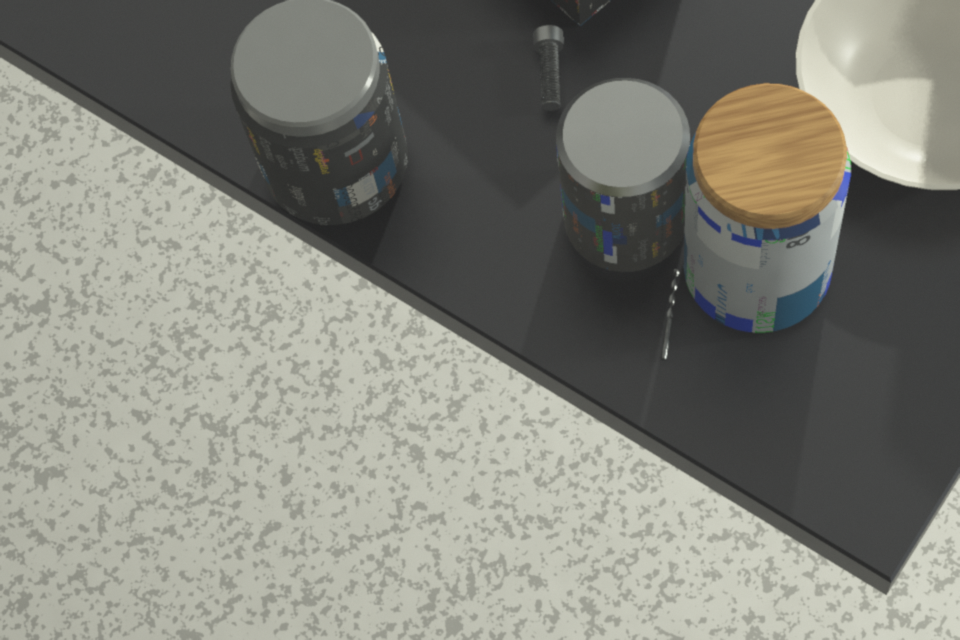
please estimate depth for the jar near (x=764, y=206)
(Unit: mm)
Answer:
1058
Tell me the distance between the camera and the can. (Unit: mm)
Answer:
1121
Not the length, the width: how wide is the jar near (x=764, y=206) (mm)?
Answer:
84
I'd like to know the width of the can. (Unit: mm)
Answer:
69
